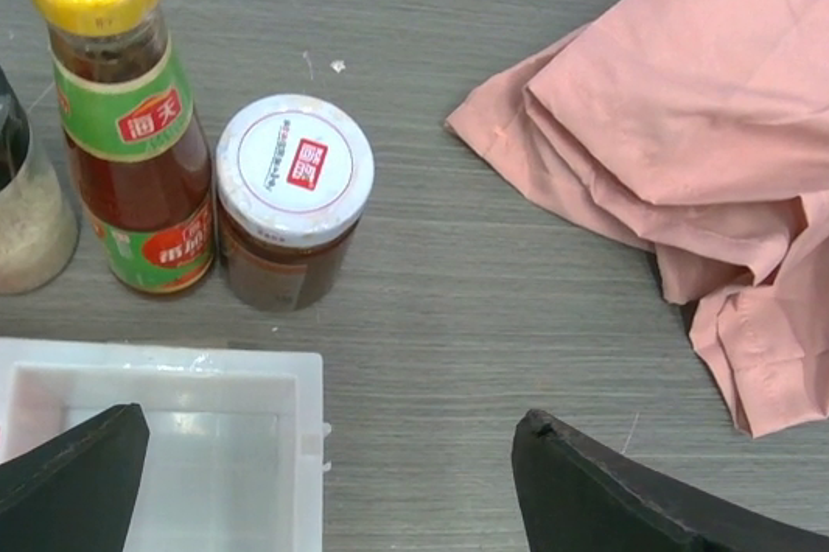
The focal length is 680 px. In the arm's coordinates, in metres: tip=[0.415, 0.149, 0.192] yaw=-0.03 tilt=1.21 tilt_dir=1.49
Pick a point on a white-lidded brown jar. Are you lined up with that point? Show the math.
White-lidded brown jar: at (296, 164)
Going straight down, the gripper lands at: (289, 482)
Error right in the picture ≈ -0.001 m
Error up in the picture ≈ 0.117 m
Picture right, in the arm's axes = (cos(yaw), sin(yaw)) = (cos(-0.03), sin(-0.03)) = (1.000, -0.030)
Picture up, in the arm's axes = (-sin(yaw), cos(yaw)) = (0.030, 1.000)
Move = error right × picture right + error up × picture up = -0.001 × (1.000, -0.030) + 0.117 × (0.030, 1.000) = (0.003, 0.117) m
Target = tip + move = (0.415, 0.149) + (0.003, 0.117) = (0.418, 0.266) m
Length of the move = √(0.003² + 0.117²) = 0.117 m
Lined up (within 0.02 m)? 0.117 ≥ 0.02, so no
